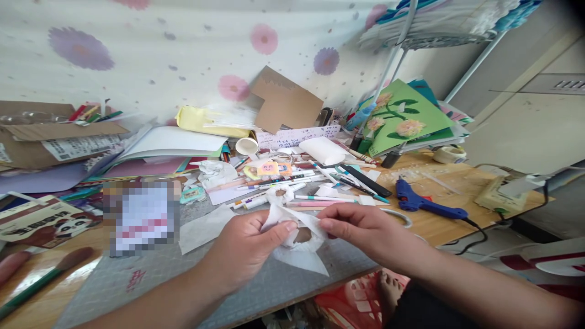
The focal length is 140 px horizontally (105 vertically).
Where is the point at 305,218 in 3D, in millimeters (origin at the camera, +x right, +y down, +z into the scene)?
(16, 86, 165)

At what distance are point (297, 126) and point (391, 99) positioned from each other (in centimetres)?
31.7

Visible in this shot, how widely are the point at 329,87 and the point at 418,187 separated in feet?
1.749

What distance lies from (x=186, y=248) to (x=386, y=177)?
1.568 ft

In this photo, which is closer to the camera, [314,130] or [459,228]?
[459,228]

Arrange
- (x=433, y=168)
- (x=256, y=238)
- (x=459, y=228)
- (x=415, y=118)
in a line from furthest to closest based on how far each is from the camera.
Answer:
(x=433, y=168) > (x=415, y=118) > (x=459, y=228) > (x=256, y=238)

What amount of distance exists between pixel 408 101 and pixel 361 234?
49.9cm

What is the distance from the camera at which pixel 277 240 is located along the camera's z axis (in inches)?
5.74

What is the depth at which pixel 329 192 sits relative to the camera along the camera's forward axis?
322 millimetres

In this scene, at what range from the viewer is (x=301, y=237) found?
170 millimetres

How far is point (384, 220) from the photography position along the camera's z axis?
145mm

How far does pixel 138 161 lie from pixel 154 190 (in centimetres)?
18.8

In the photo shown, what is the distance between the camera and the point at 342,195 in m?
0.324

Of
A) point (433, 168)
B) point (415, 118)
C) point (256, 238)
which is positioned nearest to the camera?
point (256, 238)

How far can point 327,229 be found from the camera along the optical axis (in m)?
0.154

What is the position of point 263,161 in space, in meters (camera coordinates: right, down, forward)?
(-0.072, -0.005, 0.357)

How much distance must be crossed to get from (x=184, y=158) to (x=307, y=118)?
1.437ft

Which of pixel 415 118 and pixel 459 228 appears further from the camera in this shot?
pixel 415 118

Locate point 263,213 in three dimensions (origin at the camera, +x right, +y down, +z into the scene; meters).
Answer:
(-0.034, 0.080, 0.169)

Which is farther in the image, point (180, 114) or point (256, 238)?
point (180, 114)

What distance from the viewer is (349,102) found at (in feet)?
2.025

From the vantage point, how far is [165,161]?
41.1 centimetres

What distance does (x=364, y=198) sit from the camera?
0.322 metres
